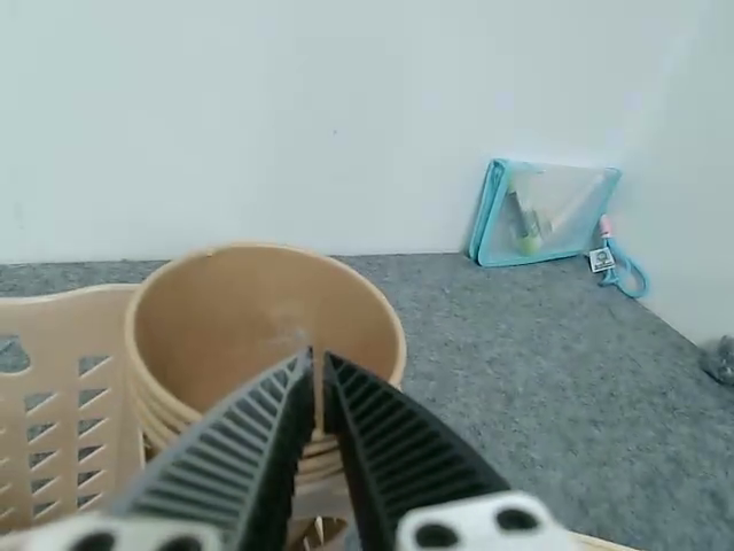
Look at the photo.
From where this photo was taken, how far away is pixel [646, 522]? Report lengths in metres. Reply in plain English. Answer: I'd say 0.354 m.
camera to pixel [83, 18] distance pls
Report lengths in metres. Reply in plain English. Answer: The depth is 0.345 m.
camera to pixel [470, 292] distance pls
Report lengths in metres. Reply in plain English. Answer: That's 0.535 m.
